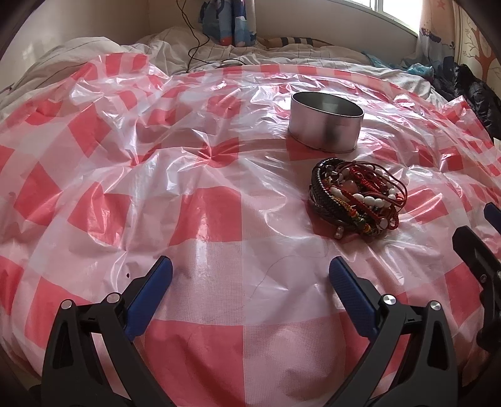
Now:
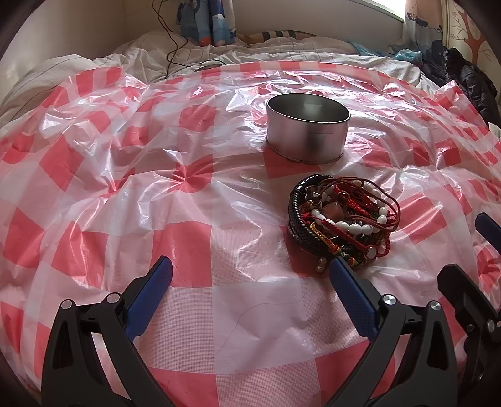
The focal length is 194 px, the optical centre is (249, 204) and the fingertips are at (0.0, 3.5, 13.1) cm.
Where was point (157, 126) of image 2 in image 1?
[185, 110]
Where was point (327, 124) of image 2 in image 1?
[345, 117]
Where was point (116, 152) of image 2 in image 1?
[140, 130]
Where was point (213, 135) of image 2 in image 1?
[238, 122]
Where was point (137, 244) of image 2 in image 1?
[163, 206]
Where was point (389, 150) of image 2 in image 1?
[397, 149]
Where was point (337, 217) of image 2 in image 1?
[353, 191]
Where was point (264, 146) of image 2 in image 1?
[286, 134]
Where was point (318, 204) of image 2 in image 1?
[336, 181]
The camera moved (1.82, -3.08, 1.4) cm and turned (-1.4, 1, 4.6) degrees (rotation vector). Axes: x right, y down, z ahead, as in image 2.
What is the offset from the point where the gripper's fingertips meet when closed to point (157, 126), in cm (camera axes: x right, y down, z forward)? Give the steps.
Same point in image 1: (185, 110)
Lens distortion: too large to triangulate
Depth by eye ~ 24.2 cm
Right of the camera ~ -13.2 cm
Down from the camera ~ -11.2 cm
Offset = (right, down, depth) - fingertips = (-13.2, -11.2, 24.2) - (0.0, 3.5, 13.1) = (-13.2, -14.7, 11.1) cm
Would the fingertips close on that exact spot? no
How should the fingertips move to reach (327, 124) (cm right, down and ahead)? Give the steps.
Same point in image 1: (345, 117)
Lens distortion: too large to triangulate
Depth by eye ~ 16.0 cm
Right of the camera ~ 7.4 cm
Down from the camera ~ -7.4 cm
Offset = (right, down, depth) - fingertips = (7.4, -7.4, 16.0) - (0.0, 3.5, 13.1) = (7.4, -10.9, 2.9) cm
Would the fingertips close on that exact spot? no
